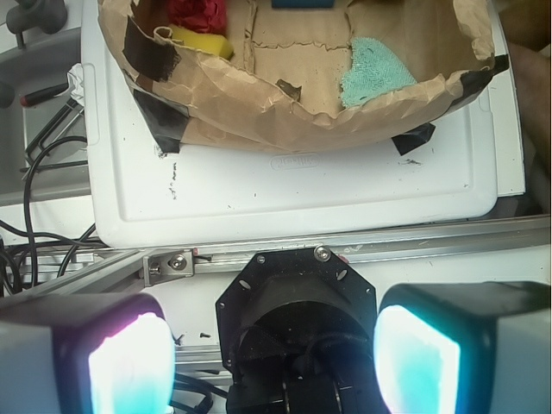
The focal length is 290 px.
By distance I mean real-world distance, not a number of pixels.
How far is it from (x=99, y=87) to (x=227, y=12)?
0.16m

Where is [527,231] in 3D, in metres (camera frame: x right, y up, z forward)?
(0.283, -0.022, 0.279)

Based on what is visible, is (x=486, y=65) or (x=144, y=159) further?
(x=144, y=159)

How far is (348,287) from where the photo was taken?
27.6 cm

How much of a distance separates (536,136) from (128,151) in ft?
1.46

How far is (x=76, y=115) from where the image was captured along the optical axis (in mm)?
371

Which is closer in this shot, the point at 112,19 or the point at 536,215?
the point at 112,19

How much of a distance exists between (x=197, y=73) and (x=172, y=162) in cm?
14.8

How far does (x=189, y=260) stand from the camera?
0.950 feet

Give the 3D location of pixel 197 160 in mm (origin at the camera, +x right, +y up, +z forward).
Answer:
(-66, 52, 293)

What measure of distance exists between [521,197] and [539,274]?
0.09m

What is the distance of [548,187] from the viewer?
0.28 metres

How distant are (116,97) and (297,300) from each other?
275 mm

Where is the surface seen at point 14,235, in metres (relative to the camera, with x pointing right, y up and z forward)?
(-0.308, -0.030, 0.329)

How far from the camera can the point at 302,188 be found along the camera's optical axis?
11.33 inches

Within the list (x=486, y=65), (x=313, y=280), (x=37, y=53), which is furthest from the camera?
(x=37, y=53)

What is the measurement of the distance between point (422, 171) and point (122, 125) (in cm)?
31.4

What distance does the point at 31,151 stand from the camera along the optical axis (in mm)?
377

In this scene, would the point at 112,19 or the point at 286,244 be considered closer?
the point at 112,19

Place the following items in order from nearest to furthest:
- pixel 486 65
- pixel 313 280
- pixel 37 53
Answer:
1. pixel 486 65
2. pixel 313 280
3. pixel 37 53

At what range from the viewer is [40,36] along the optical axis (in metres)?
0.32

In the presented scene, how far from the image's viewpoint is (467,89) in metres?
0.16

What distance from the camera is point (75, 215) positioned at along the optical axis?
32.1 cm
